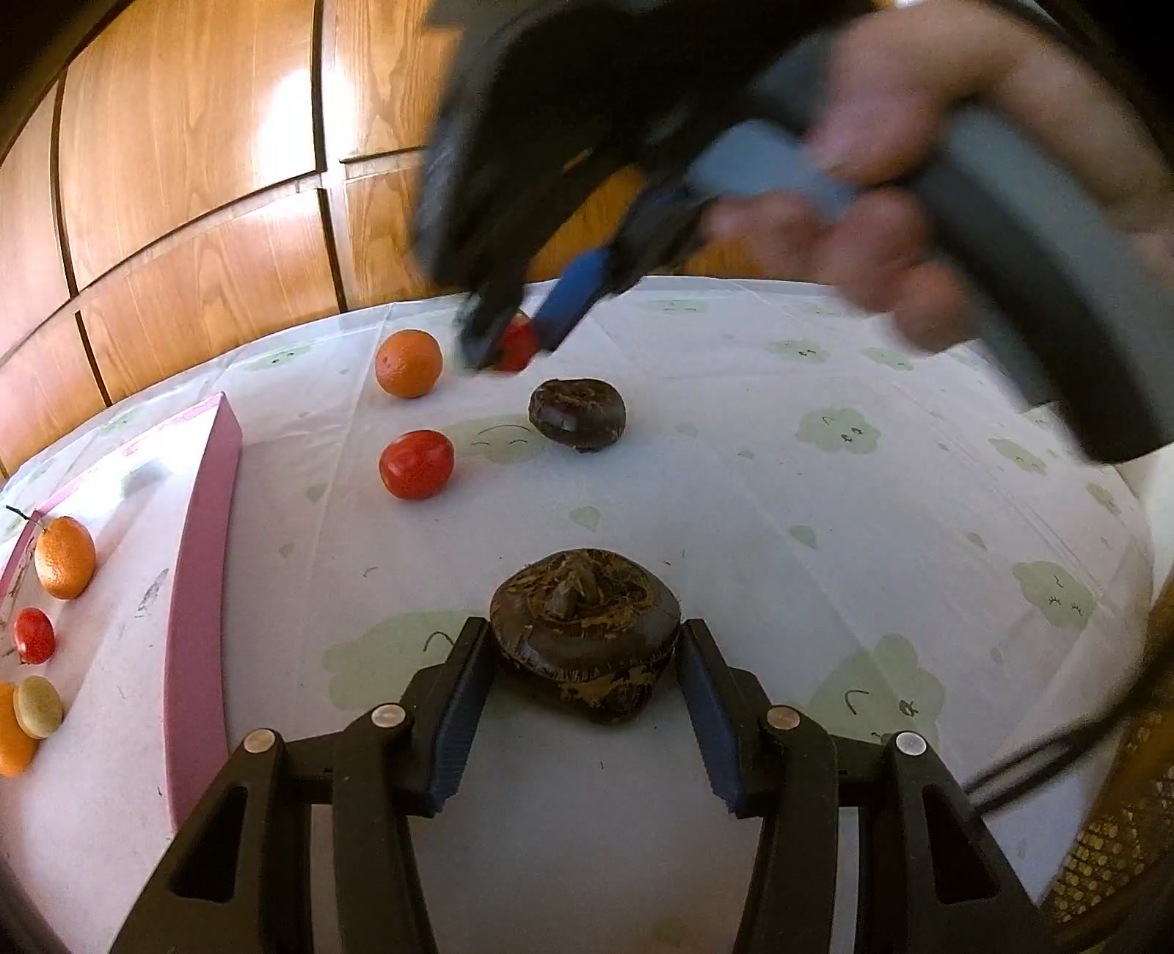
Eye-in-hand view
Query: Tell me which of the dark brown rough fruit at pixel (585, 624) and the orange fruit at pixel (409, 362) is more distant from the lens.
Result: The orange fruit.
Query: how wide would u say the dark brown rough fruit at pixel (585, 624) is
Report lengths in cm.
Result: Approx. 4.5 cm.
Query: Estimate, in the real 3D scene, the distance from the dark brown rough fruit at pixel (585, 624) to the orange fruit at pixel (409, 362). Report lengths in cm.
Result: Approx. 18.3 cm.
